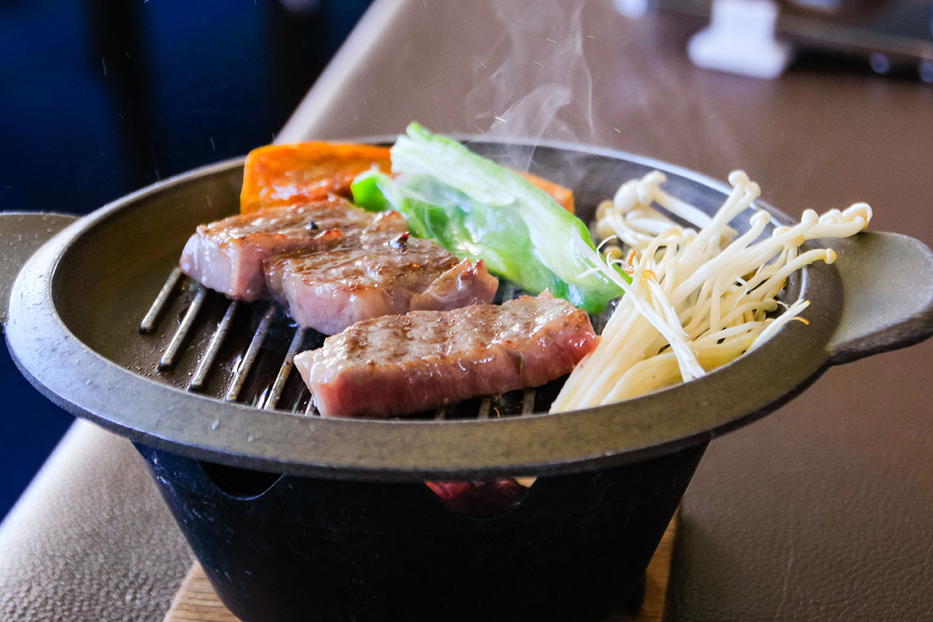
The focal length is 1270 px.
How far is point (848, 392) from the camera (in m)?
0.384
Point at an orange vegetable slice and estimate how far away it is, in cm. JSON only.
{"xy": [326, 174], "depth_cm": 36.0}
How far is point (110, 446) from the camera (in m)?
0.375
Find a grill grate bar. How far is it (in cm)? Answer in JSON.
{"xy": [250, 354], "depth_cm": 30.3}
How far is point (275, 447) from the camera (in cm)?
23.4
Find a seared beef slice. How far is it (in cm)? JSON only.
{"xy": [446, 357], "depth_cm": 27.5}
